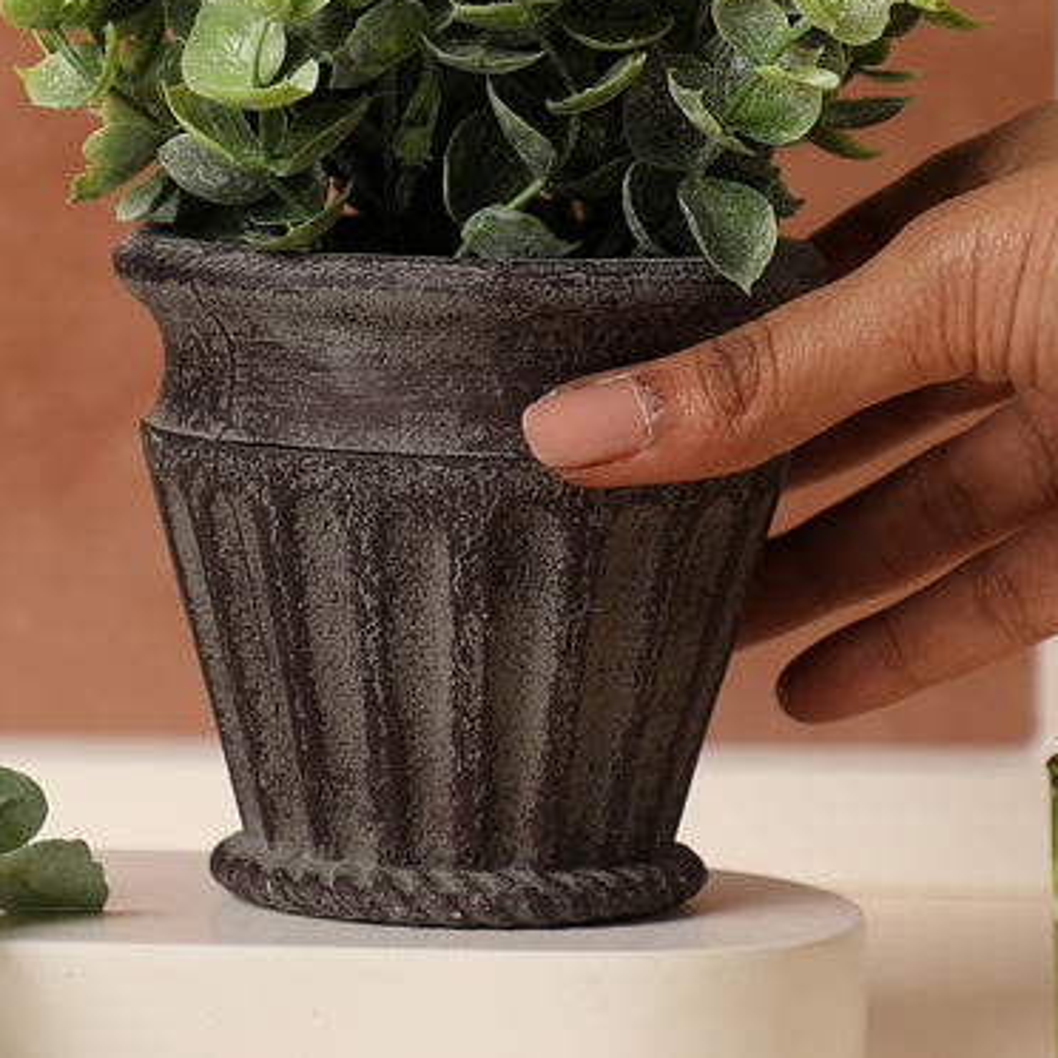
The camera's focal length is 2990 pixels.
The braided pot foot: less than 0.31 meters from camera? No
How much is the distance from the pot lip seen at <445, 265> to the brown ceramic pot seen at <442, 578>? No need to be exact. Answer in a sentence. The actual distance between the pot lip seen at <445, 265> and the brown ceramic pot seen at <442, 578> is close to 0.05 meters.
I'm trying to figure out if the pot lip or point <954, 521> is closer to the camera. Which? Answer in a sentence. Between the pot lip and point <954, 521>, the lens is nearest to the pot lip.
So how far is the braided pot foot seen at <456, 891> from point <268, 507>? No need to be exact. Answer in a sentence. Point <268, 507> lies at a distance from the braided pot foot seen at <456, 891> of about 0.07 meters.
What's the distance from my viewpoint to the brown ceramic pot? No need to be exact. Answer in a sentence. Seen from the camera, the brown ceramic pot lies at a depth of 0.48 meters.
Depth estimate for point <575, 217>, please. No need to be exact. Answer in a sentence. Point <575, 217> sits 0.51 meters from the camera.
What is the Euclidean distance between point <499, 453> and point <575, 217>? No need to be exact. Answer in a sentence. As the crow flies, point <499, 453> to point <575, 217> is 0.06 meters.
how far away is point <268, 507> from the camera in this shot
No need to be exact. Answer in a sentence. Measured from the camera, point <268, 507> is 0.48 meters away.
